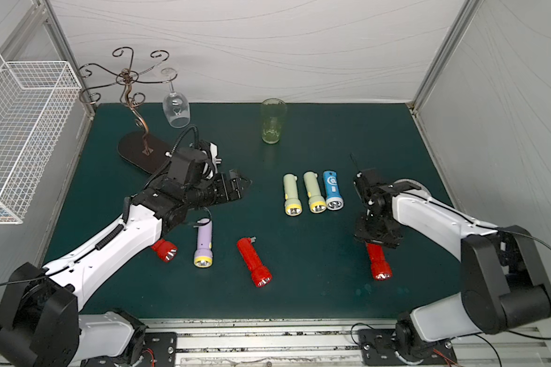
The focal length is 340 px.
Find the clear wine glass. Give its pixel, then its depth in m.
(177, 105), 0.915 m
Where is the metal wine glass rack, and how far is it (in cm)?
(126, 78), 85.9 cm
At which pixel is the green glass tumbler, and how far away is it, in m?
(274, 114), 1.080 m
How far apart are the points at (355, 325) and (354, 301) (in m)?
0.078
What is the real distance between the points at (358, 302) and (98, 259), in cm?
63.9
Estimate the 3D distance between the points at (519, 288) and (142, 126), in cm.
87.1
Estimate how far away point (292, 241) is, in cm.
93.9
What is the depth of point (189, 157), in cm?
63.7
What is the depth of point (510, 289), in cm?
45.6
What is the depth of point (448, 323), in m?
0.567
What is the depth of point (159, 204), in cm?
59.8
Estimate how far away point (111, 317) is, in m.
0.625
